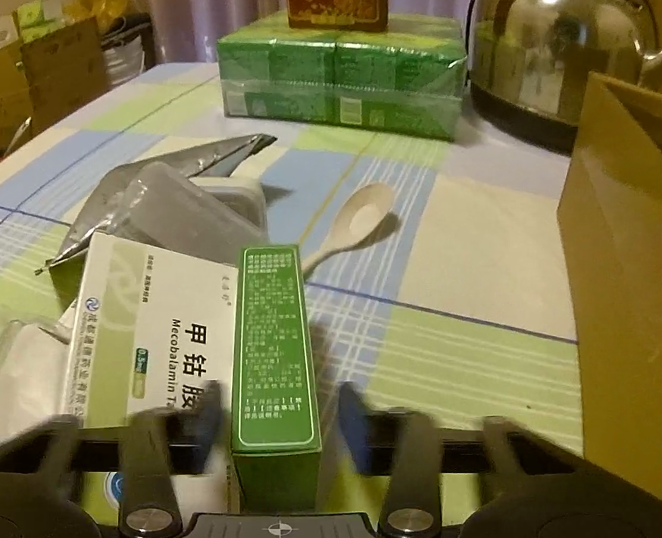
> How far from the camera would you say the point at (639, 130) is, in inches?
approximately 6.8 in
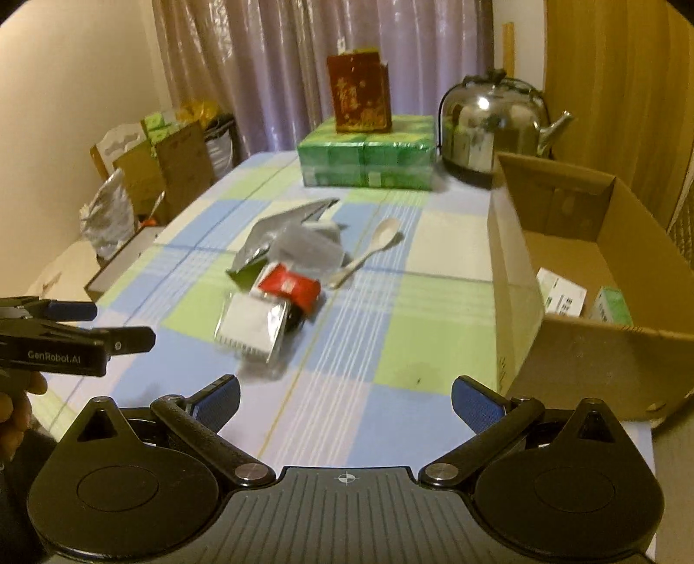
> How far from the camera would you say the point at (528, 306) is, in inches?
approximately 8.2 in
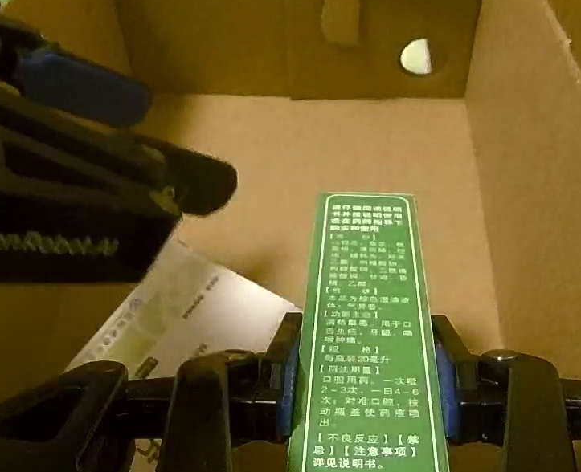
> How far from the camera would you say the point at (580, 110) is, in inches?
approximately 6.2 in
